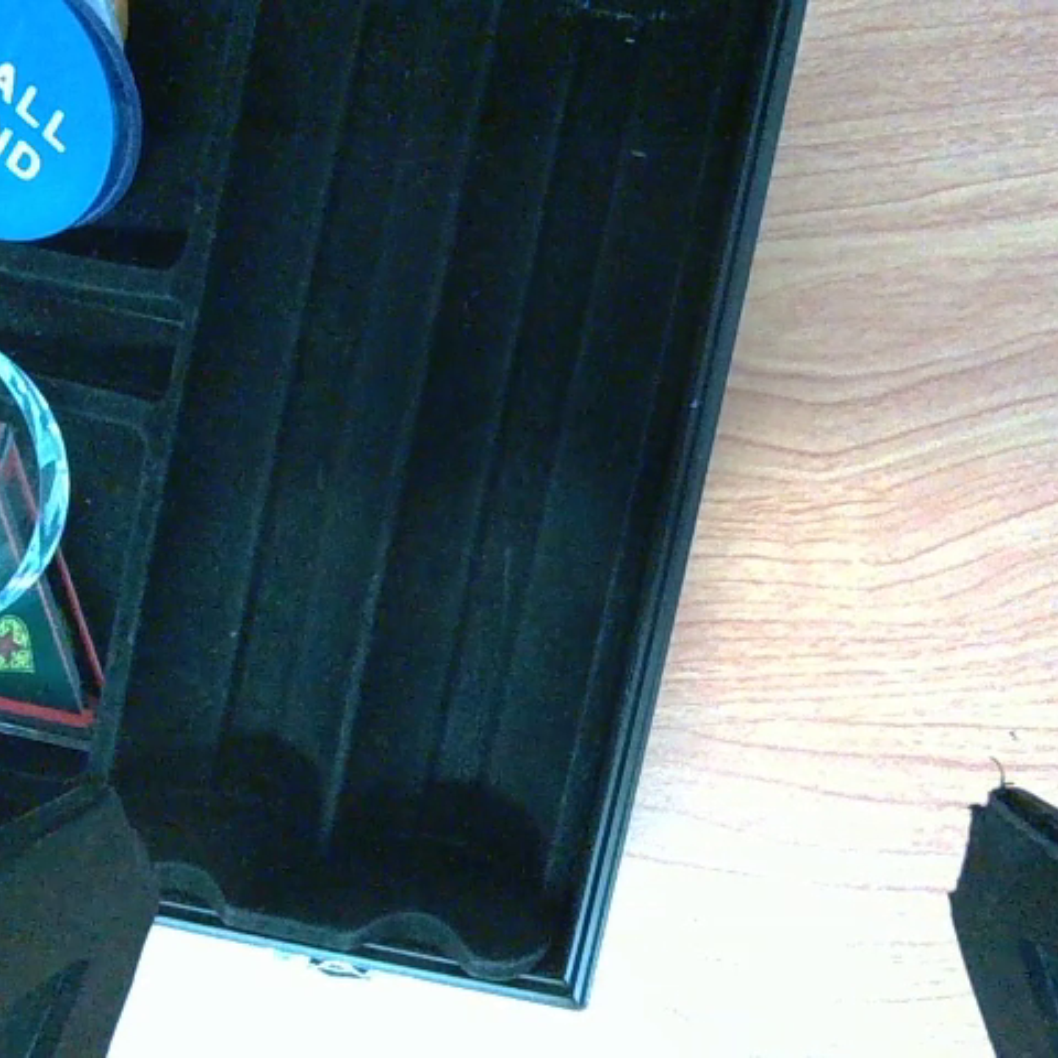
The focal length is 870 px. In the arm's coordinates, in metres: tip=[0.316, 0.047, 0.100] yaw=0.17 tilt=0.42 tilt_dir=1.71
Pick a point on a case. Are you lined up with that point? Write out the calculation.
Case: pixel (378, 364)
Where the gripper would land: (545, 678)
Offset right in the image: about -0.036 m
Offset up in the image: about 0.065 m
Image right, in the arm's axes = (cos(yaw), sin(yaw)) = (cos(0.17), sin(0.17)) = (0.986, 0.169)
Image up, in the arm's axes = (-sin(yaw), cos(yaw)) = (-0.169, 0.986)
Move = offset right * image right + offset up * image up = -0.036 * (0.986, 0.169) + 0.065 * (-0.169, 0.986) = (-0.046, 0.058) m
Goal = tip + move = (0.316, 0.047) + (-0.046, 0.058) = (0.270, 0.105) m
Length of the move = sqrt((-0.046)^2 + 0.058^2) = 0.074 m
Lined up (within 0.02 m)? 0.074 >= 0.02, so no
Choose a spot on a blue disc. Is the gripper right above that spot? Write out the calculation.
Blue disc: pixel (1, 104)
Where the gripper would land: (545, 678)
Offset right in the image: about -0.100 m
Offset up in the image: about 0.108 m
Image right, in the arm's axes = (cos(yaw), sin(yaw)) = (cos(0.17), sin(0.17)) = (0.986, 0.169)
Image up, in the arm's axes = (-sin(yaw), cos(yaw)) = (-0.169, 0.986)
Move = offset right * image right + offset up * image up = -0.100 * (0.986, 0.169) + 0.108 * (-0.169, 0.986) = (-0.117, 0.090) m
Goal = tip + move = (0.316, 0.047) + (-0.117, 0.090) = (0.199, 0.137) m
Length of the move = sqrt((-0.117)^2 + 0.090^2) = 0.148 m
Lined up (within 0.02 m)? 0.148 >= 0.02, so no
